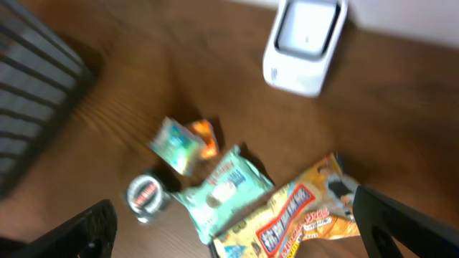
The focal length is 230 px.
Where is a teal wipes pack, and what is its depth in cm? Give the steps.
Pixel: (234, 185)
Opposite edges: (191, 218), (253, 165)
Size in pixels = √((253 - 191)² + (218 - 165)²) = 82 px
True size ≈ 11.0 cm
Distance = focal length · true size / size in pixels = 230 · 11.0 / 82 = 30.9 cm
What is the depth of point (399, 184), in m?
0.299
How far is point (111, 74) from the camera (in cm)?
47.3
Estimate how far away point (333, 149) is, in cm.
33.1
